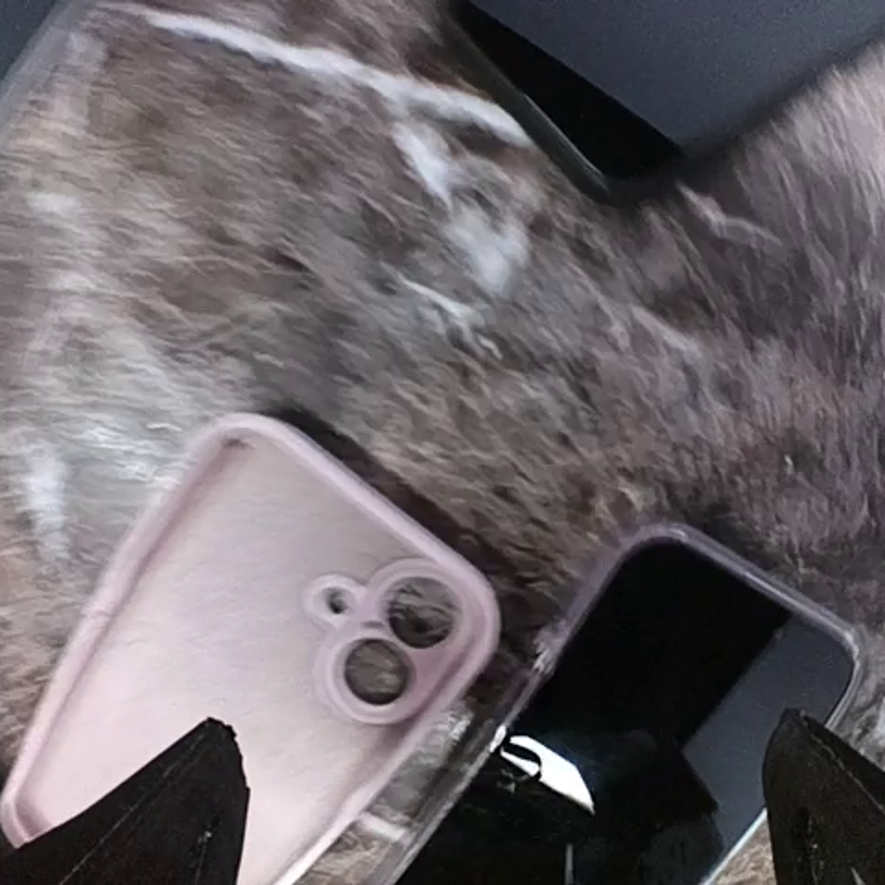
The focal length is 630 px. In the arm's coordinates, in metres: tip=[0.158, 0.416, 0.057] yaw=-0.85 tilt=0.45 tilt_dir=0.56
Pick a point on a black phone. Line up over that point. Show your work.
Black phone: pixel (622, 773)
Spot straight below the gripper: (493, 675)
Offset right in the image: about 0.028 m
Offset up in the image: about -0.022 m
Image right, in the arm's axes = (cos(yaw), sin(yaw)) = (cos(-0.85), sin(-0.85)) = (0.660, -0.751)
Image up, in the arm's axes = (-sin(yaw), cos(yaw)) = (0.751, 0.660)
Move = offset right * image right + offset up * image up = 0.028 * (0.660, -0.751) + (-0.022) * (0.751, 0.660) = (0.002, -0.036) m
Target = tip + move = (0.158, 0.416) + (0.002, -0.036) = (0.160, 0.380) m
Length of the move = sqrt(0.002^2 + (-0.036)^2) = 0.036 m
Lined up to begin with (within 0.02 m)? 0.036 >= 0.02, so no
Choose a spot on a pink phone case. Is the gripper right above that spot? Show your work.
Pink phone case: pixel (233, 609)
Spot straight below the gripper: (493, 675)
Offset right in the image: about -0.059 m
Offset up in the image: about 0.015 m
Image right, in the arm's axes = (cos(yaw), sin(yaw)) = (cos(-0.85), sin(-0.85)) = (0.660, -0.751)
Image up, in the arm's axes = (-sin(yaw), cos(yaw)) = (0.751, 0.660)
Move = offset right * image right + offset up * image up = -0.059 * (0.660, -0.751) + 0.015 * (0.751, 0.660) = (-0.028, 0.054) m
Target = tip + move = (0.158, 0.416) + (-0.028, 0.054) = (0.130, 0.470) m
Length of the move = sqrt((-0.028)^2 + 0.054^2) = 0.061 m
Lined up (within 0.02 m)? 0.061 >= 0.02, so no
